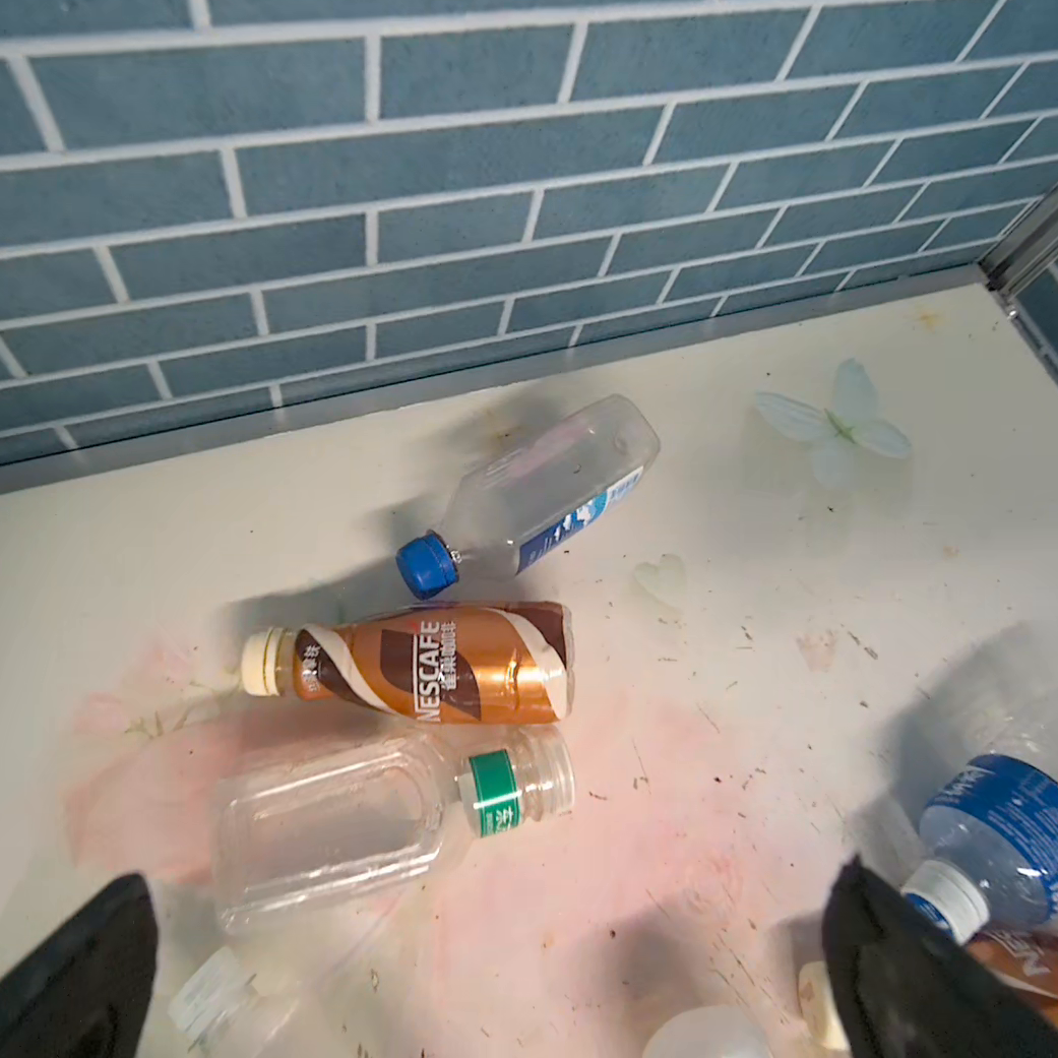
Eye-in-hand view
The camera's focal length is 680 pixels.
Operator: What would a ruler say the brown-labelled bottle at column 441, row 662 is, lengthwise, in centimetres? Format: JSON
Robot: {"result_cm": 16.4}
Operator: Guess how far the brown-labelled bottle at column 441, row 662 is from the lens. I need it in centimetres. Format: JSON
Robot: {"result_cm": 32.8}
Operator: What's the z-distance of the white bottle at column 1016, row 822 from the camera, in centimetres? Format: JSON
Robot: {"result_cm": 33.4}
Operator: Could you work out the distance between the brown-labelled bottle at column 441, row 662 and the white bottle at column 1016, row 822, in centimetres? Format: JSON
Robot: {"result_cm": 29.1}
